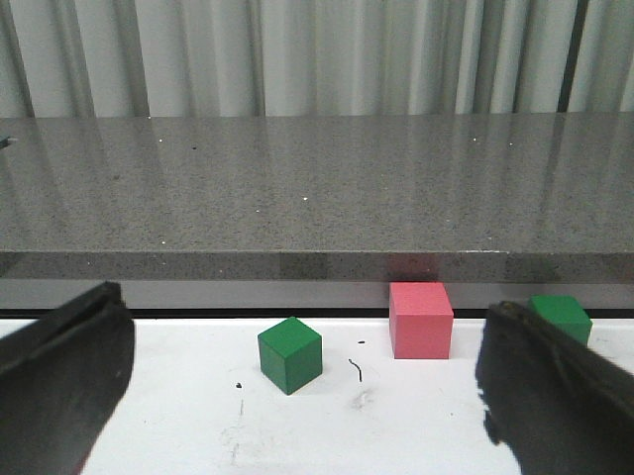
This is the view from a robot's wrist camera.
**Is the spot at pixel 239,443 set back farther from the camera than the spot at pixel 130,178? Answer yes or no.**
No.

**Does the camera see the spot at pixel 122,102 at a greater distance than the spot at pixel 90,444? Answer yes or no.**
Yes.

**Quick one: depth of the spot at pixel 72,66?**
115.9cm.

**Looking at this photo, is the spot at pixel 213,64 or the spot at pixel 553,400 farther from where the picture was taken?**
The spot at pixel 213,64.

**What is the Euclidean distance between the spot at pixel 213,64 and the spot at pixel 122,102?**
24.7cm.

